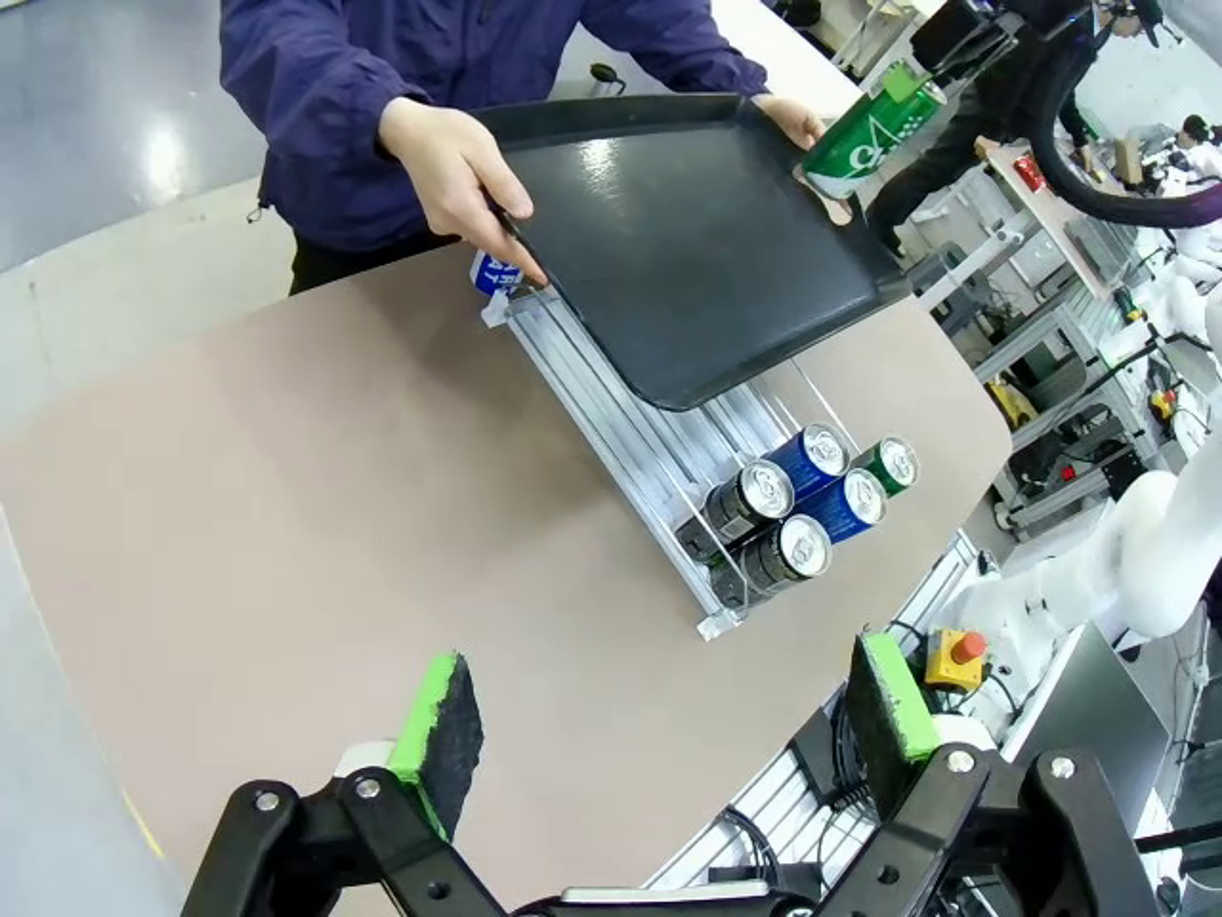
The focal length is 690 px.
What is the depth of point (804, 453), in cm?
56.5
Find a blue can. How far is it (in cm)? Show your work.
Location: (850, 505)
Edges: (830, 484), (860, 531)
Span in the image = √((860 - 830)² + (531 - 484)²) = 56 px
Real span ≈ 4.8 cm
Distance = focal length · real span / span in the image = 690 · 4.8 / 56 = 59.1 cm
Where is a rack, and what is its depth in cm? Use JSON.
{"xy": [663, 457], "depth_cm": 66.8}
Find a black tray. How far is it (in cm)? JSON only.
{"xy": [676, 234], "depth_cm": 55.5}
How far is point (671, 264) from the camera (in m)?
0.54
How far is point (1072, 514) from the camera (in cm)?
219.7
